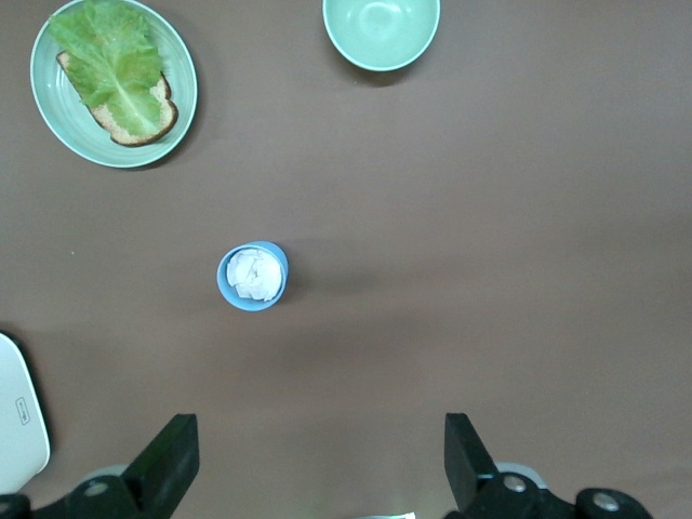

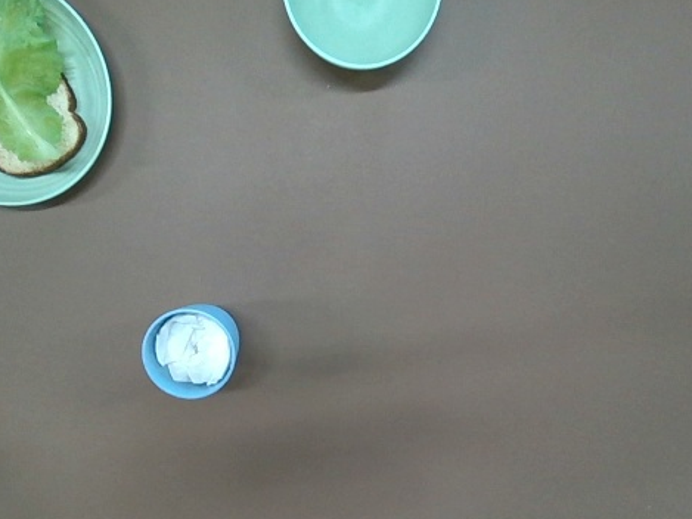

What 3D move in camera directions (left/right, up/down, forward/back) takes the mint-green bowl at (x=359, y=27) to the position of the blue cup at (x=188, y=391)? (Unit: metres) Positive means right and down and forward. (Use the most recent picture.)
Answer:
-0.150, 0.329, -0.017
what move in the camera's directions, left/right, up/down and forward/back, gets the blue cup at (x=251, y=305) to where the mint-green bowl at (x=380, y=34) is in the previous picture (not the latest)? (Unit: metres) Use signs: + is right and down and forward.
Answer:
0.157, -0.334, 0.017
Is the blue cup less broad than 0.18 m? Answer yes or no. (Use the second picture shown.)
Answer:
yes
